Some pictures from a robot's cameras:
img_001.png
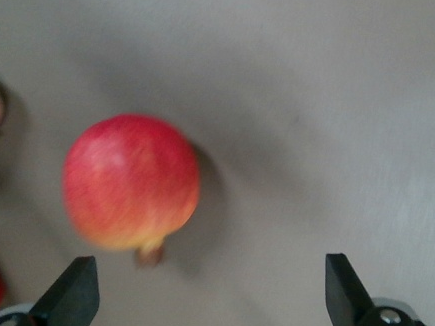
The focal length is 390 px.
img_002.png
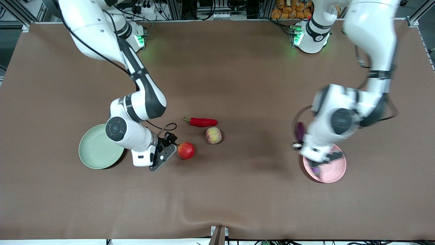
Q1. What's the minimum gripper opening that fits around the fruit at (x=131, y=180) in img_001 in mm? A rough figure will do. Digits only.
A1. 77

